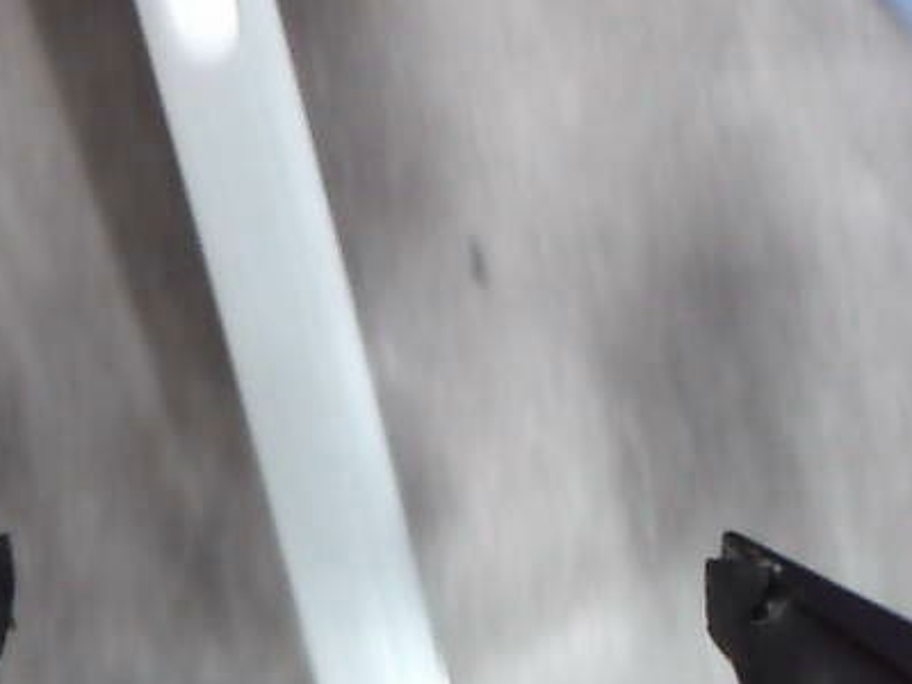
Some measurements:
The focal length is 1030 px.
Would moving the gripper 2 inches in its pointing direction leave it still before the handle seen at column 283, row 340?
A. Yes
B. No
B
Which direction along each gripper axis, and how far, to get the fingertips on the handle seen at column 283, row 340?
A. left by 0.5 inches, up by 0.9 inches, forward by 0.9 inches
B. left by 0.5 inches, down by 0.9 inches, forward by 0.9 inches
A
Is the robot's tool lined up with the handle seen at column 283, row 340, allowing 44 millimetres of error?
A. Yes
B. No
A
